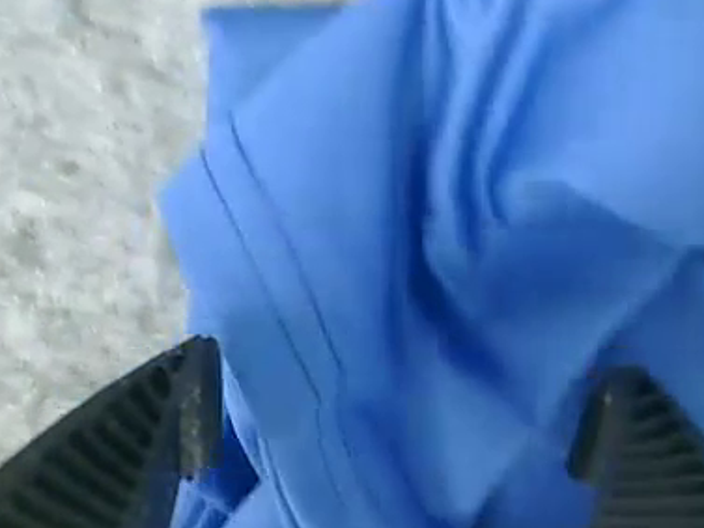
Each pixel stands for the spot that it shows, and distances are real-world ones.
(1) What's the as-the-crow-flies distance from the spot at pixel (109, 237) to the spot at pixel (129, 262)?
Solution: About 7mm
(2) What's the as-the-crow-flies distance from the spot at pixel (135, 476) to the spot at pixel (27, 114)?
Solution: About 95mm
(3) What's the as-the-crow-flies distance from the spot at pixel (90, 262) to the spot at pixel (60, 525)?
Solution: About 100mm
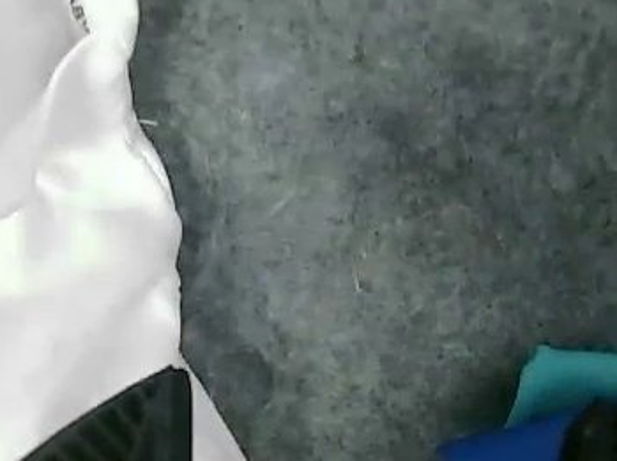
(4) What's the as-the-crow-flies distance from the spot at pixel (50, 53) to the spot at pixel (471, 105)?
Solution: About 98mm
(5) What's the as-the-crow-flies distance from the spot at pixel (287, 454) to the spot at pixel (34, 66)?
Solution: About 115mm
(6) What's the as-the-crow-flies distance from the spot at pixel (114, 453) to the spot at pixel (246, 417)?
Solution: About 100mm
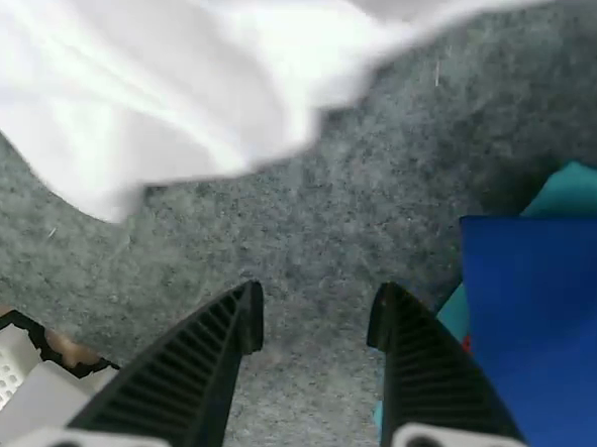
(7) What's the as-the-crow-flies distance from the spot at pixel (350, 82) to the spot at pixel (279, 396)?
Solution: About 168mm
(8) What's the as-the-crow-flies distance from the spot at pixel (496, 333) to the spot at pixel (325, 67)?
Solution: About 99mm
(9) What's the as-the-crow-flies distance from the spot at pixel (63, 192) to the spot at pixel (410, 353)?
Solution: About 155mm
